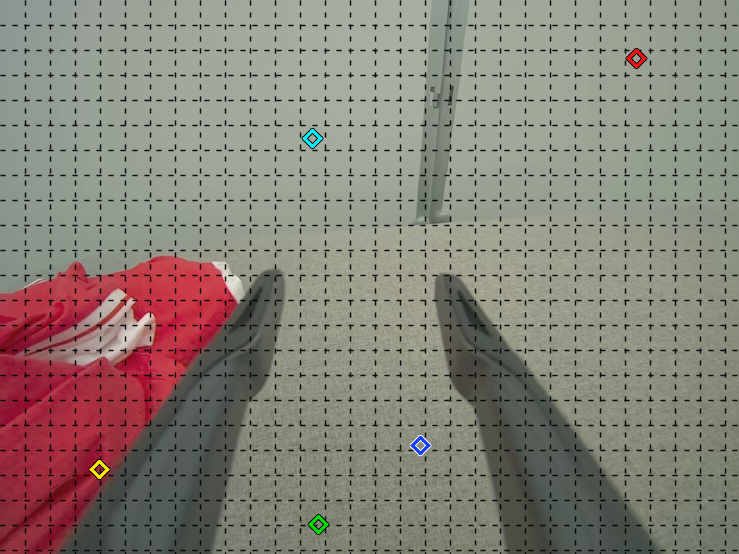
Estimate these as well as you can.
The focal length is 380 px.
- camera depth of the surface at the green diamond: 19 cm.
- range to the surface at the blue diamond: 23 cm.
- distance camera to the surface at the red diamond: 74 cm.
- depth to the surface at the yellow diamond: 15 cm.
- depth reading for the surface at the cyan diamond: 67 cm.
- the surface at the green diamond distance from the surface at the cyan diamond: 62 cm.
